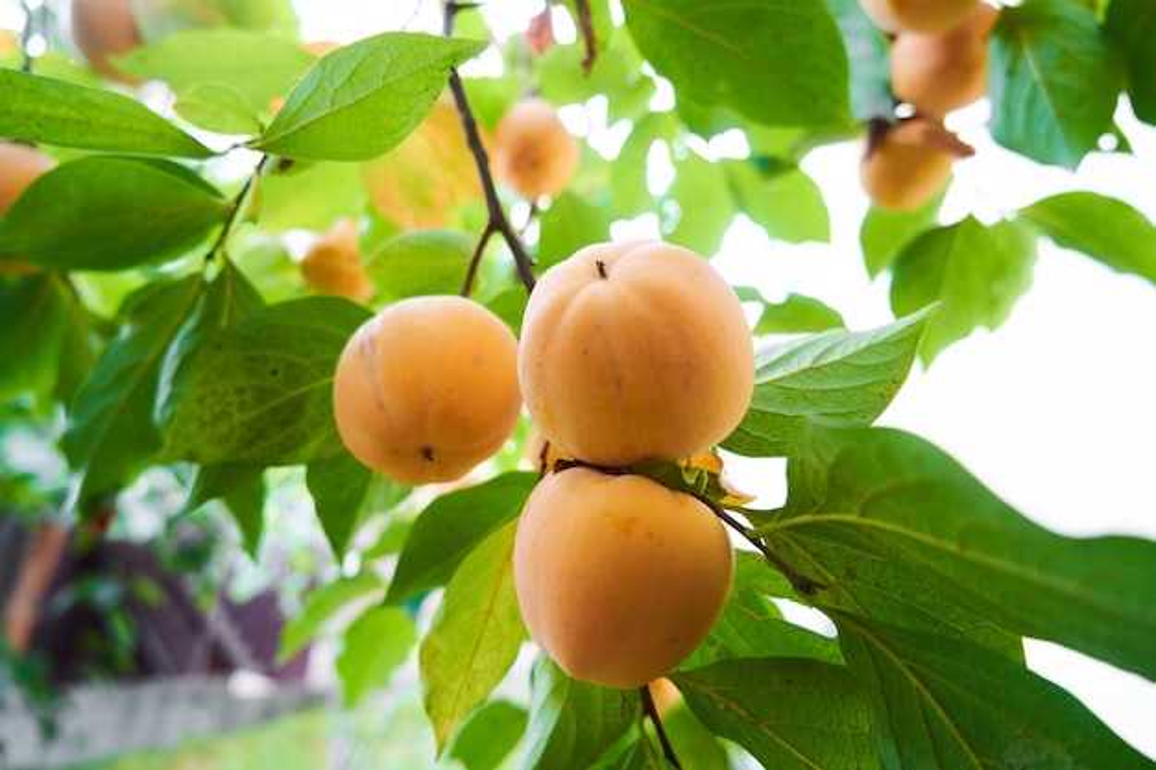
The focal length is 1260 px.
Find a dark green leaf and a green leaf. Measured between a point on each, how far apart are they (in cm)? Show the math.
Dark green leaf: pixel (126, 390), depth ≈ 50.6 cm
Green leaf: pixel (364, 96), depth ≈ 37.2 cm
Offset across the image ≈ 14.8 cm
Depth offset = 50.6 − 37.2 = 13.4 cm
Total distance = √(offset across the image² + depth offset²) = √(14.8² + 13.4²) = 20.0 cm
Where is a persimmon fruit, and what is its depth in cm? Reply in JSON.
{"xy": [634, 353], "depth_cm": 32.1}
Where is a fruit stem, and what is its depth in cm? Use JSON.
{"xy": [765, 551], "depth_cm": 34.6}
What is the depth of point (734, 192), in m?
0.702
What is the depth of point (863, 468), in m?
0.304
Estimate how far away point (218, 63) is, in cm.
56.8
